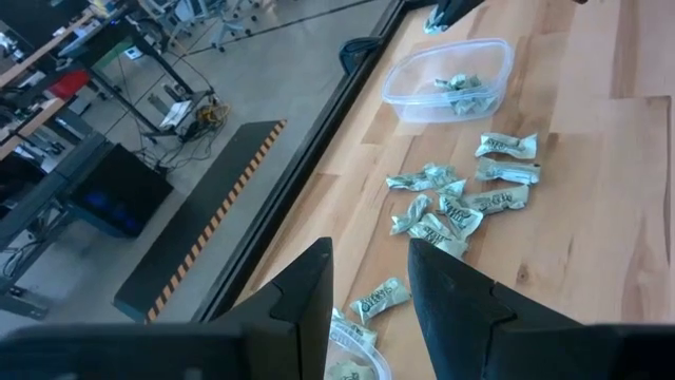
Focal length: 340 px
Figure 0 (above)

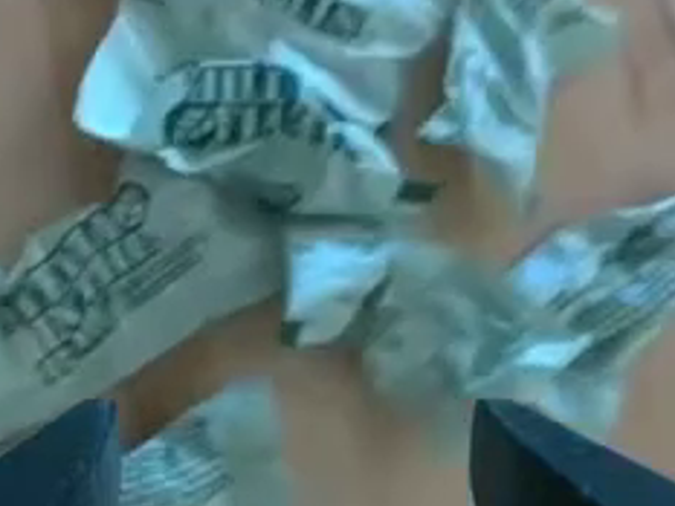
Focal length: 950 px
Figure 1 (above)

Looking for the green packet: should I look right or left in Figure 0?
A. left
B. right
B
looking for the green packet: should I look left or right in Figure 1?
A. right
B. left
B
